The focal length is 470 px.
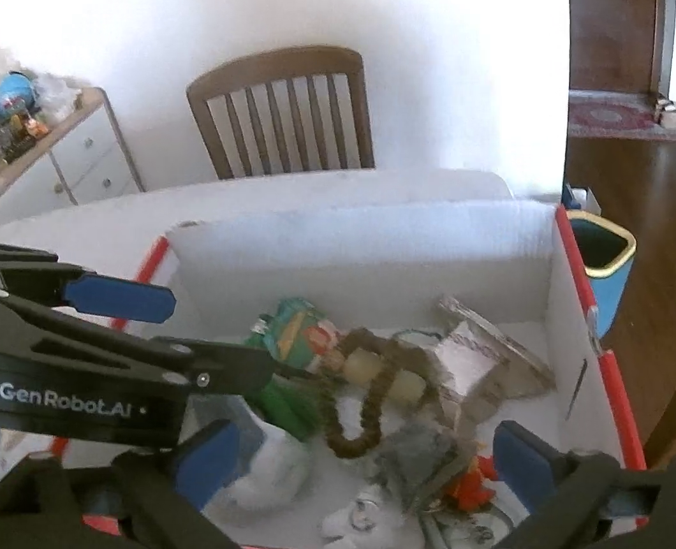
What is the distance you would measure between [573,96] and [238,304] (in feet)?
9.15

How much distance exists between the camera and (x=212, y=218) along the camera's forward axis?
56.2cm

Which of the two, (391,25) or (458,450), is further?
(391,25)

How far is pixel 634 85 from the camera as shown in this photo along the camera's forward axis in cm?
241.2

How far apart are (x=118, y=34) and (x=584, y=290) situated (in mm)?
1372

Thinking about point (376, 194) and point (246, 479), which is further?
point (376, 194)

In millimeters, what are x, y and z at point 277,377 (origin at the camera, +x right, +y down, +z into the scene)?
(-39, 65, 295)

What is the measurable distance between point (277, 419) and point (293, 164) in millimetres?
1078

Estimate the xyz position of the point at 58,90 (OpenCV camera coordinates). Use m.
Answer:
(-0.828, -0.557, 1.154)

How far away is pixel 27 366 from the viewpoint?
0.09 meters

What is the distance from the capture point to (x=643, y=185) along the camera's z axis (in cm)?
176.6

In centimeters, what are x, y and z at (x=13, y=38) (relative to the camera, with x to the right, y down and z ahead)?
(-105.0, -78.1, 111.9)

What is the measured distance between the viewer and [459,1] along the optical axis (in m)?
1.00

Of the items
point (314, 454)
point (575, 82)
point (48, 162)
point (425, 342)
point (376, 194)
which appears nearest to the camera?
point (314, 454)

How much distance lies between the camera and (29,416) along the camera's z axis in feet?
0.32

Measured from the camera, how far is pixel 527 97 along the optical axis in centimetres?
113.5

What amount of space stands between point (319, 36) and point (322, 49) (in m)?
0.09

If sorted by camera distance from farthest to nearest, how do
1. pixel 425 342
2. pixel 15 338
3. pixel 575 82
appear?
1. pixel 575 82
2. pixel 425 342
3. pixel 15 338

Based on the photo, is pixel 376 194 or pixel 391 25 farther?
pixel 391 25

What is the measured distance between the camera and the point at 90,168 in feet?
3.93

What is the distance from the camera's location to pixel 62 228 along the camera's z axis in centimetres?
65.6

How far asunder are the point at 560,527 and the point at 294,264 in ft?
0.96

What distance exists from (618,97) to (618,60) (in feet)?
0.81
